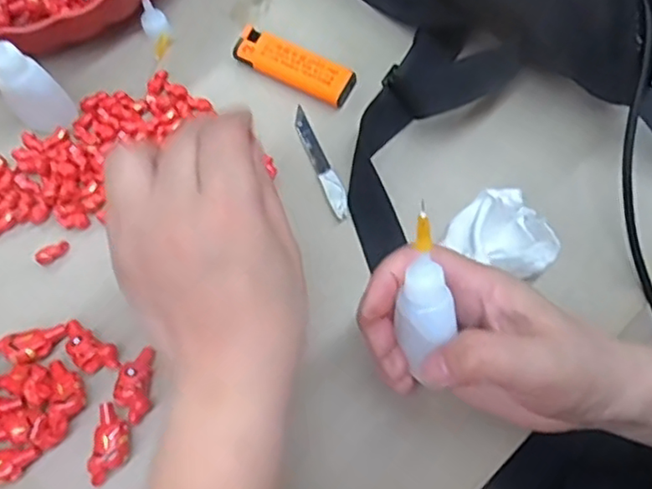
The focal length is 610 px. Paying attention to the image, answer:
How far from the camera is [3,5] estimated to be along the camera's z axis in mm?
413

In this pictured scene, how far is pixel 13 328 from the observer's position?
1.116 ft

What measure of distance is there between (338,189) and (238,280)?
0.147 metres

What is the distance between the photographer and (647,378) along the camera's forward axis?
0.279 m

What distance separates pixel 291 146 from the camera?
38.0 cm

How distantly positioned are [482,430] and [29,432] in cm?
22.6

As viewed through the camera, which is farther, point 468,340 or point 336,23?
point 336,23

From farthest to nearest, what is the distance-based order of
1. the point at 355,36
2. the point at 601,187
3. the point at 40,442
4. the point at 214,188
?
the point at 355,36 > the point at 601,187 > the point at 40,442 > the point at 214,188

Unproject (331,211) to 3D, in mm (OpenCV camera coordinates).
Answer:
(3, -19, 358)

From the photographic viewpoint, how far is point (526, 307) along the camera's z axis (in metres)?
0.265

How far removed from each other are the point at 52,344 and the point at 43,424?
0.043 meters

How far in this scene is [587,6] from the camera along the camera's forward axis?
32.7cm

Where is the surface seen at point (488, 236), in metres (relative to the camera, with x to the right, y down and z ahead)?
(0.086, -0.004, 0.325)

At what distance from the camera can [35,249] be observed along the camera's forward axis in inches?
14.17

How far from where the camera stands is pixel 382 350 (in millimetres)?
284

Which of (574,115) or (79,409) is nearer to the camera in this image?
(79,409)

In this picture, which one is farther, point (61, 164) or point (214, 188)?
point (61, 164)

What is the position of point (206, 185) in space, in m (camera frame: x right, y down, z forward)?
(-0.045, -0.022, 0.228)

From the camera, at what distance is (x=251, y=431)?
0.230 m

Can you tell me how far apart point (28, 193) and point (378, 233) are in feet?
0.691

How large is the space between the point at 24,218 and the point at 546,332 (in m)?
0.296

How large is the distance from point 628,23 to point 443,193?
0.432 feet

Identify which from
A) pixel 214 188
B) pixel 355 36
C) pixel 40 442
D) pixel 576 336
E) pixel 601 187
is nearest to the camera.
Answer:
pixel 214 188
